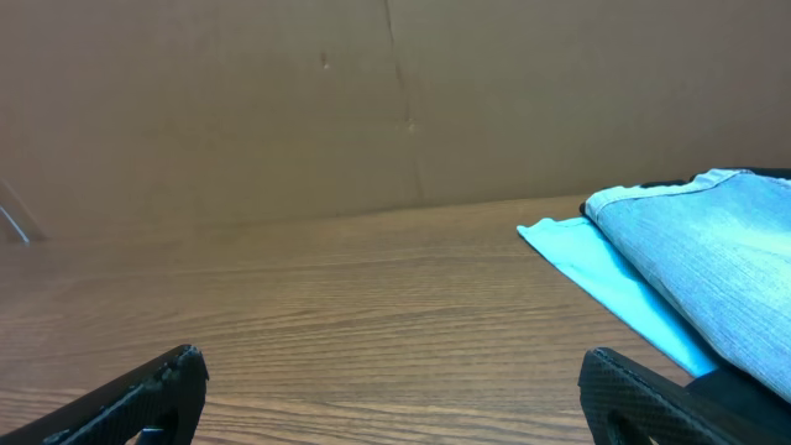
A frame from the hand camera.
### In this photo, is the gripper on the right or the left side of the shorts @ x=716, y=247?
Left

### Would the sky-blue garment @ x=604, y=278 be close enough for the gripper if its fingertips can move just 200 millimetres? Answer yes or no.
No

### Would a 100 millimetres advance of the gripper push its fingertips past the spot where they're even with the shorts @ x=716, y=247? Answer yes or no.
No

